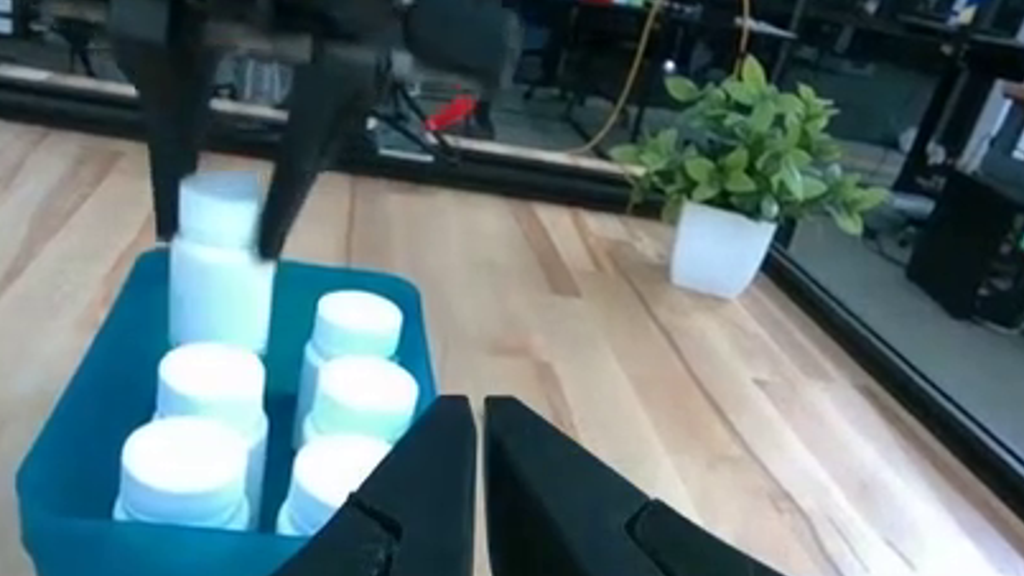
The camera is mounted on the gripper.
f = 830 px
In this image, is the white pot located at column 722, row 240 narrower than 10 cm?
yes
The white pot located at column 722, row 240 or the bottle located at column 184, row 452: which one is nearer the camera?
the bottle
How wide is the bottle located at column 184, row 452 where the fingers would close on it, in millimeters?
about 31 mm
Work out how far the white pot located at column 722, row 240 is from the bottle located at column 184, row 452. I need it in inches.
about 18.2 in
